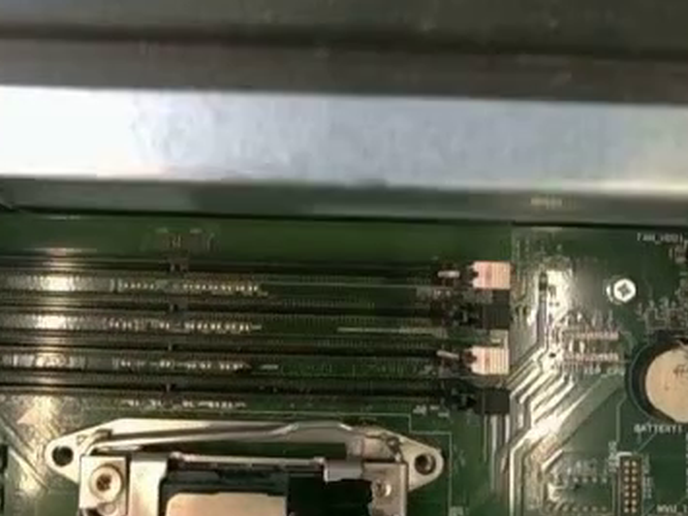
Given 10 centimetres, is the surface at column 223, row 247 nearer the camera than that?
No
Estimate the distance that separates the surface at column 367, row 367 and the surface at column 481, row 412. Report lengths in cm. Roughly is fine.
3 centimetres
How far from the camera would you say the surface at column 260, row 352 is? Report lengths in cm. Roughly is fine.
20 centimetres
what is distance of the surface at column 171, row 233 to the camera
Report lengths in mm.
199 millimetres
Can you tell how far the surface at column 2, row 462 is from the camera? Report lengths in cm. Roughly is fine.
19 centimetres
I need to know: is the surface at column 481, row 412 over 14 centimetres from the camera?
Yes
